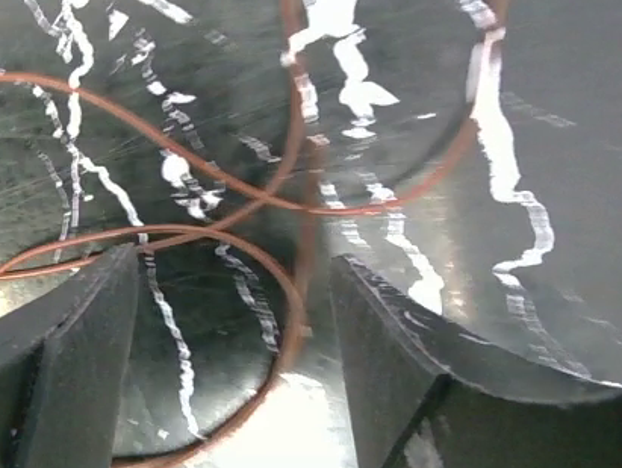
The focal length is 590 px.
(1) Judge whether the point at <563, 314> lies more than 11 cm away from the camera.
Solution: Yes
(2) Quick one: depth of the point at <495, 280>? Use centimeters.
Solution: 18.4 cm
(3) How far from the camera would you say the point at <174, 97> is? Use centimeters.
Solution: 15.6 cm
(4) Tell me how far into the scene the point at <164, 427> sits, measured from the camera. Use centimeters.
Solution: 16.6 cm
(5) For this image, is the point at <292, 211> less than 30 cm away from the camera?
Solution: Yes
